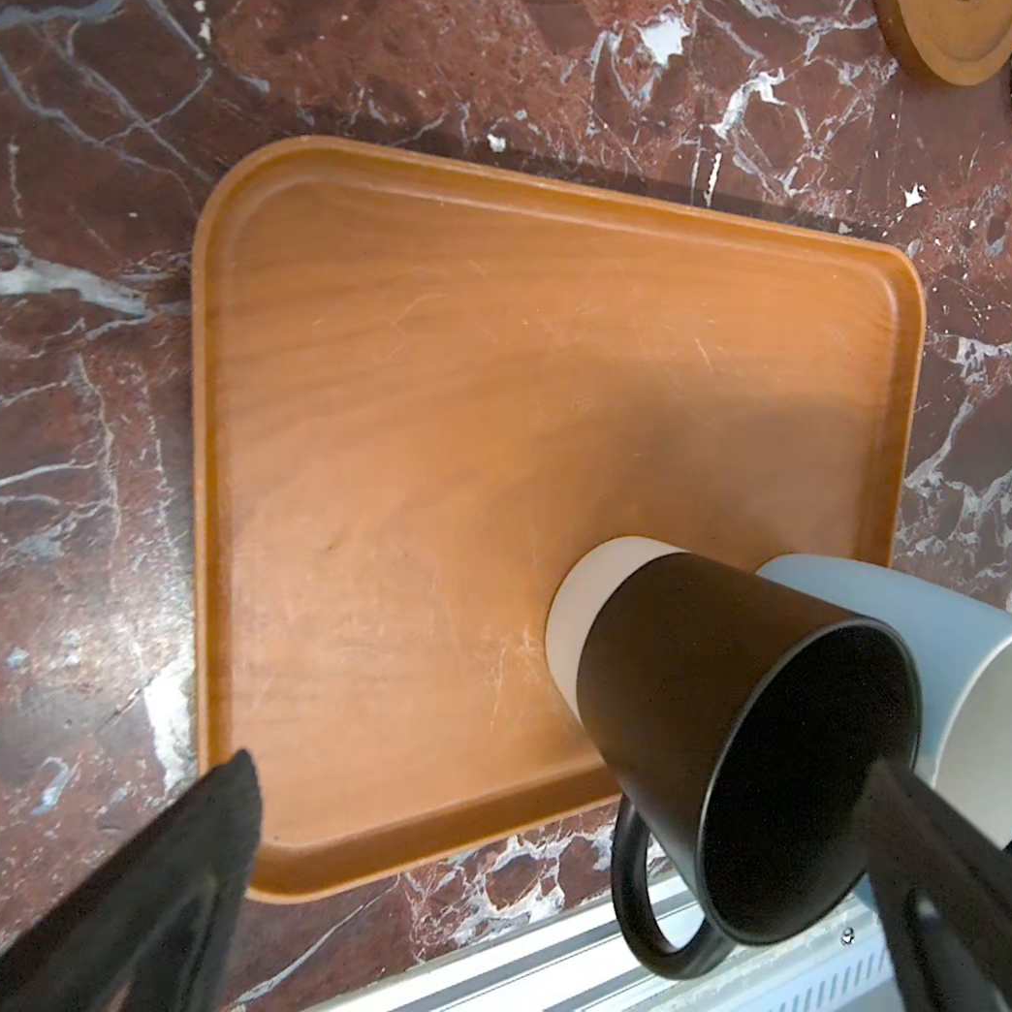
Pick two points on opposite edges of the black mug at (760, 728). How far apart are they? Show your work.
Physical size: about 9.5 cm
Edges: (612, 769), (918, 686)
Size in pixels = sqrt((918 - 612)^2 + (769 - 686)^2) = 317 px
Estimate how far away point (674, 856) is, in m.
0.17
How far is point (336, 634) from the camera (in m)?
0.21
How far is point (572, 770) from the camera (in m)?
0.27
